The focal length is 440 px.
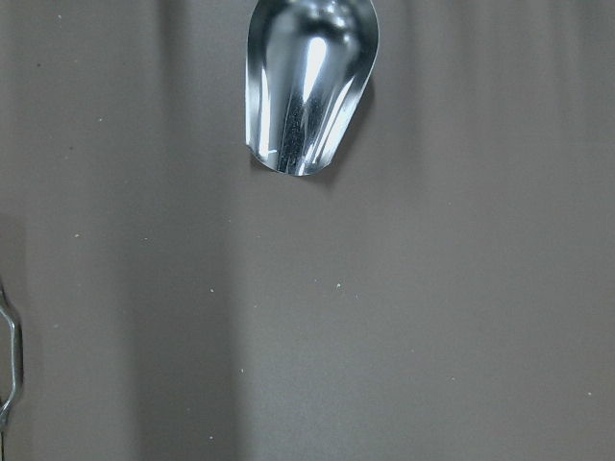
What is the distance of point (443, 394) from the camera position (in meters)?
0.361

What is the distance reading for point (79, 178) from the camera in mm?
360

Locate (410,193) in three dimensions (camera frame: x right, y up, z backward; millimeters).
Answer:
(83, 29, -362)

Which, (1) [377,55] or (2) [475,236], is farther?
(2) [475,236]

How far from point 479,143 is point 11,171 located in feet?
1.252

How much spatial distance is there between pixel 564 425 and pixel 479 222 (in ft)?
0.592

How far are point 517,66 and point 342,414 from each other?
0.317 metres

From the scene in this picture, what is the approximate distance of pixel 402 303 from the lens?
0.361 m

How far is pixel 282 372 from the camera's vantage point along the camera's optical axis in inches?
14.17

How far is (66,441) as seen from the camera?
358 mm

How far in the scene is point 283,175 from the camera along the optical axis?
1.185ft

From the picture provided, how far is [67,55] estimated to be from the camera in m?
0.360

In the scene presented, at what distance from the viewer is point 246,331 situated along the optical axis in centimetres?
36.0

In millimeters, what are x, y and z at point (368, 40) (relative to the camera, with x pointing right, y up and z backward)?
(44, 139, -328)

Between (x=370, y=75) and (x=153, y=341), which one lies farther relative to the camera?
(x=153, y=341)

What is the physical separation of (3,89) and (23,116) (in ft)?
0.091

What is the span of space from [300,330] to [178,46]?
252mm

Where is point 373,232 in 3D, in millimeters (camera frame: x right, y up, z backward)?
(53, -3, -361)

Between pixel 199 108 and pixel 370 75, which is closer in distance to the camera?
pixel 370 75

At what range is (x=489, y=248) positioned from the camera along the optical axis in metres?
0.362

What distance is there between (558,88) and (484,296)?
0.592 ft
